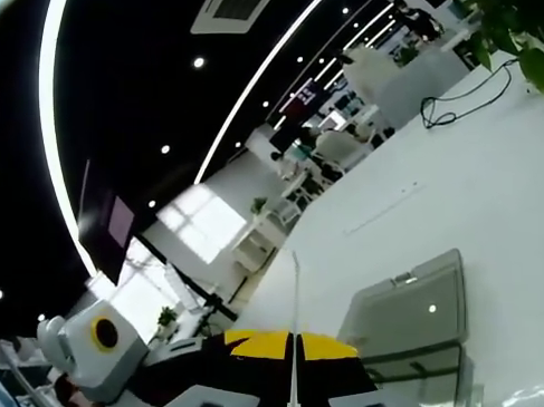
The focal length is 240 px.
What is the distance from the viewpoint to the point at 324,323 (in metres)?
0.36

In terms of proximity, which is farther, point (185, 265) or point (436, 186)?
point (185, 265)

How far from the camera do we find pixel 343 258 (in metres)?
0.50

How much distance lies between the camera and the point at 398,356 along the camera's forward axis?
0.15 meters

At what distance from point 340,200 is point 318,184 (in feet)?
11.17

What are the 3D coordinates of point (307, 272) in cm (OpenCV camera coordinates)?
(9.4, 18.5, 60.8)

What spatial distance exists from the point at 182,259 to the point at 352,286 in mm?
4921

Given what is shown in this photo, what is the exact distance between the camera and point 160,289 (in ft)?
13.85

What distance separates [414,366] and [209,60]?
4199mm

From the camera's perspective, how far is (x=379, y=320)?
230 mm

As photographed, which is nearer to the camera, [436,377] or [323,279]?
[436,377]

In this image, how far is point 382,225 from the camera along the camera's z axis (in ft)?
1.50

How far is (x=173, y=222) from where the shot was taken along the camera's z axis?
16.727 feet

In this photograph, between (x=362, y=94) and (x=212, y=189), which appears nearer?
(x=362, y=94)

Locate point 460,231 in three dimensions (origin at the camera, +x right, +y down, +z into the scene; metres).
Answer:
(0.252, 0.031, 0.243)

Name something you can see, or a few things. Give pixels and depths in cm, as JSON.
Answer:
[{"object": "box", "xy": [428, 361], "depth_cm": 13.4}]

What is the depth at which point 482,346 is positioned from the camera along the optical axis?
0.11 metres

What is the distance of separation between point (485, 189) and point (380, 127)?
7.244ft
